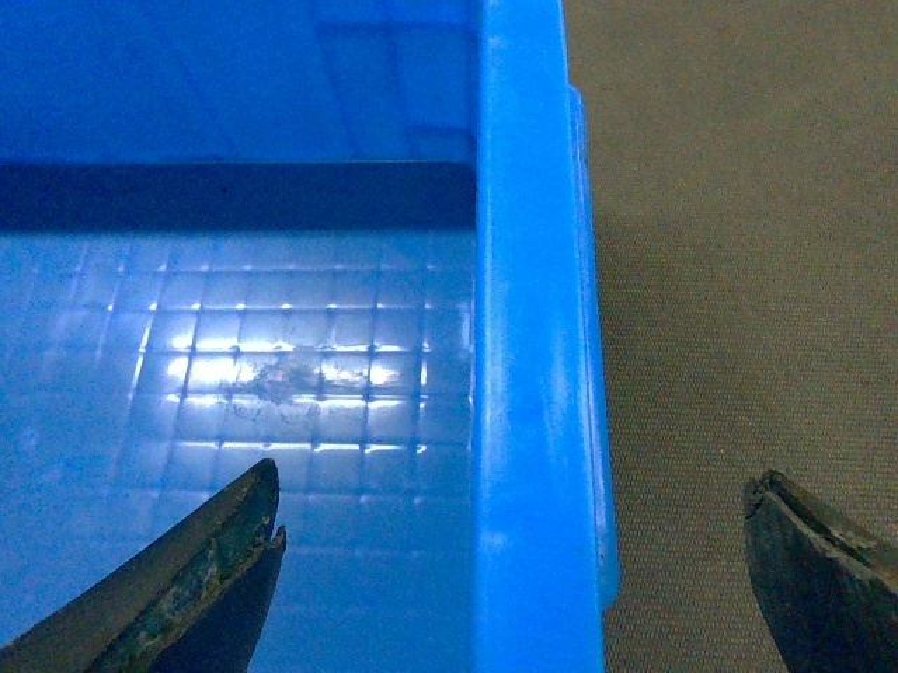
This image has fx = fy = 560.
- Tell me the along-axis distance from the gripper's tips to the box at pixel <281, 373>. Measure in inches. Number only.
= 5.3
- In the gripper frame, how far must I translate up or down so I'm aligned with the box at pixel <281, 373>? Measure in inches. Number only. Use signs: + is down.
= 2.6
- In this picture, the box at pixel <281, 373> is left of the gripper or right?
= left
